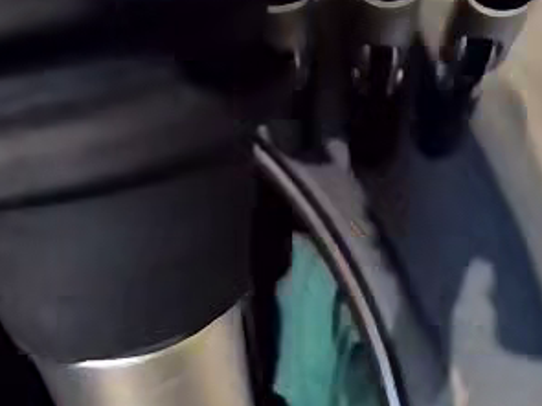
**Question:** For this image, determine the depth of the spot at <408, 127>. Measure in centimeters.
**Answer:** 14.1 cm from the camera.

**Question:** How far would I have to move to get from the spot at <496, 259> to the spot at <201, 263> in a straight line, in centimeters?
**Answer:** 12.7 cm

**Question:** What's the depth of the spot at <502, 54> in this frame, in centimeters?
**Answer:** The depth is 11.8 cm.

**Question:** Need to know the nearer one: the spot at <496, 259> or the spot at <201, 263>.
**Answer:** Going with the spot at <201, 263>.

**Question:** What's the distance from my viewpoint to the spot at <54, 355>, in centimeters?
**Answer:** 6.6 cm or so.

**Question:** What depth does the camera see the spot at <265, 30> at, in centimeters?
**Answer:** 6.5 cm from the camera.

